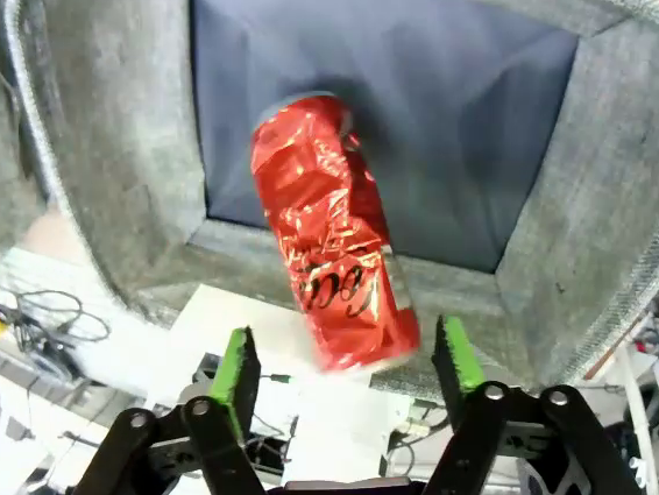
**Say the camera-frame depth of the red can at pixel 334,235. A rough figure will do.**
about 20 centimetres

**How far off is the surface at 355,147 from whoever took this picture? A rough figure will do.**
about 21 centimetres

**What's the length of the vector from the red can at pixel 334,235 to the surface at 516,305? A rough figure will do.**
about 14 centimetres

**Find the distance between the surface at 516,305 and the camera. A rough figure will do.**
about 26 centimetres

